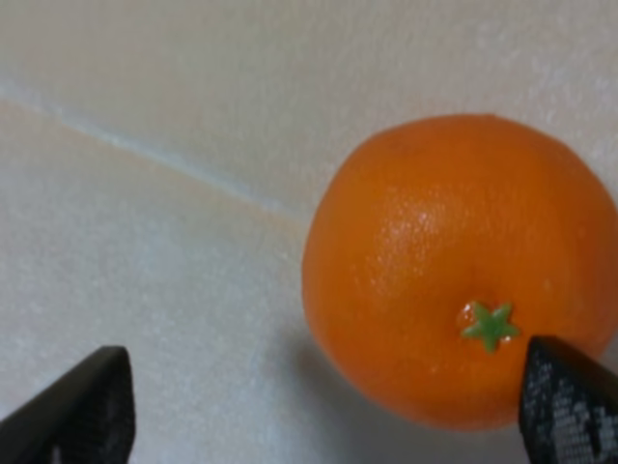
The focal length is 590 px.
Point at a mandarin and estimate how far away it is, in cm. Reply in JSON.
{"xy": [460, 267], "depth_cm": 11.3}
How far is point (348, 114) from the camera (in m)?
0.163
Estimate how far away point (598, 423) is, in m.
0.088
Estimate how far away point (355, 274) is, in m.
0.120
